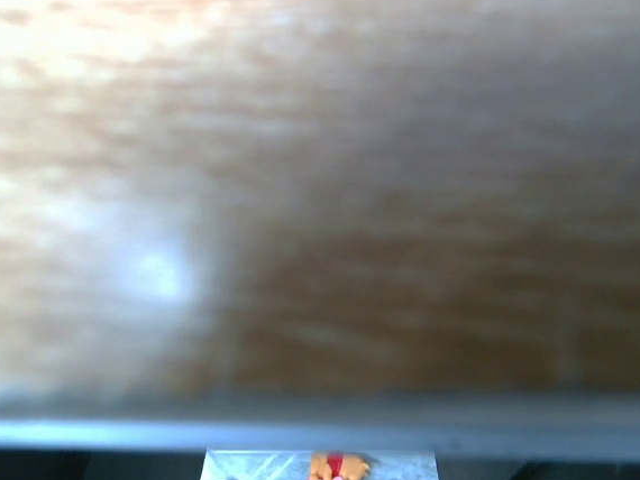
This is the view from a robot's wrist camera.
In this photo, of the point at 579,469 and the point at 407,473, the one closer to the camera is the point at 579,469.
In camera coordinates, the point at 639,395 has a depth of 3.4 cm.
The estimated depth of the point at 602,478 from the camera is 3.8 cm.
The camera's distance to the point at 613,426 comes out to 3.7 cm.
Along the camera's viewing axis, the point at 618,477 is 3.6 cm out.
